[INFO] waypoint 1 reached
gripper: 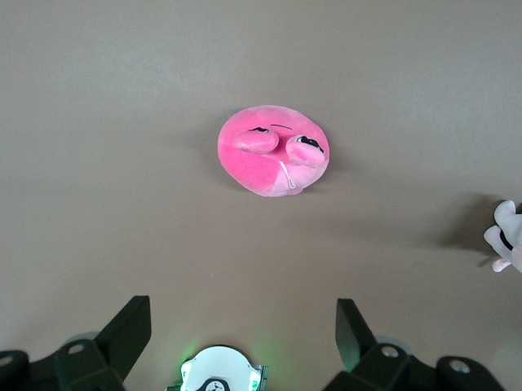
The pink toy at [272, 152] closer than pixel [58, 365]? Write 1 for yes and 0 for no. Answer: 0
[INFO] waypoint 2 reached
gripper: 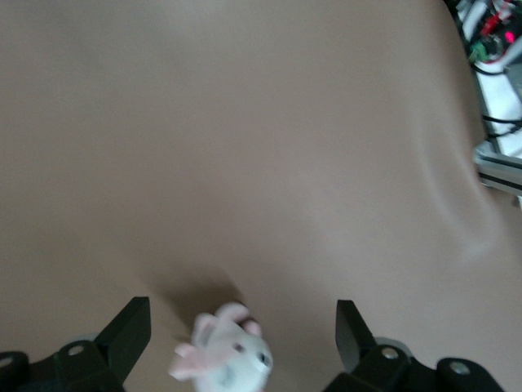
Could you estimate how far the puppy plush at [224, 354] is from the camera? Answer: about 17.8 in
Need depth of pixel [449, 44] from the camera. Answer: about 17.9 in
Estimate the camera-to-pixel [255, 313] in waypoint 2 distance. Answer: about 22.5 in
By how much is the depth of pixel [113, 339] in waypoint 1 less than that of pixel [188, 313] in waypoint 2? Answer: 17.6 in
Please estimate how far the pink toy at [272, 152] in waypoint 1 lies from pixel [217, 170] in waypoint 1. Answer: about 7.3 in
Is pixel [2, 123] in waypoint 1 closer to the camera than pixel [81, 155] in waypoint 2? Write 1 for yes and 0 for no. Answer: 0
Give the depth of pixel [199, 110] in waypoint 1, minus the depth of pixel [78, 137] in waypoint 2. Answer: 5.1 in
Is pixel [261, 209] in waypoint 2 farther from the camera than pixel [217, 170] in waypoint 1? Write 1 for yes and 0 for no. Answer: 0
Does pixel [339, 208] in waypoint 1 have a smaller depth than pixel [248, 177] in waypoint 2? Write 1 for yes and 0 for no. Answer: 0
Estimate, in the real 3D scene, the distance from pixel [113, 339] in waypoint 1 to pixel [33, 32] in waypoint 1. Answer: about 26.5 in
